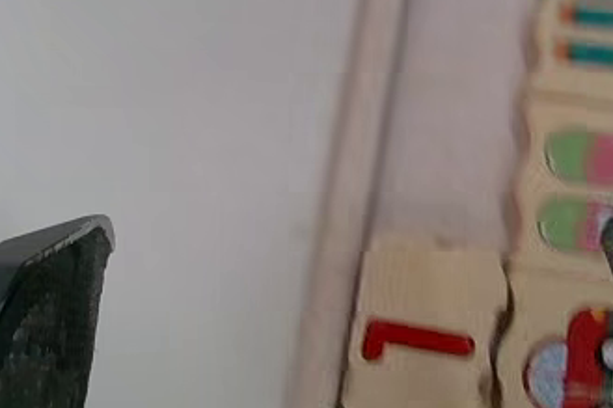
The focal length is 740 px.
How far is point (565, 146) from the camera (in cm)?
14.5
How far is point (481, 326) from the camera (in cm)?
13.8
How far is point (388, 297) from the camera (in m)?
0.142
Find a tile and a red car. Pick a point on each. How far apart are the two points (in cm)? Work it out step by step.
Tile: at (431, 300), depth ≈ 14.1 cm
Red car: at (572, 371), depth ≈ 13.4 cm
Offset across the image ≈ 2.7 cm
Depth offset = 14.1 - 13.4 = 0.7 cm
Distance = √(offset across the image² + depth offset²) = √(2.7² + 0.7²) = 2.8 cm
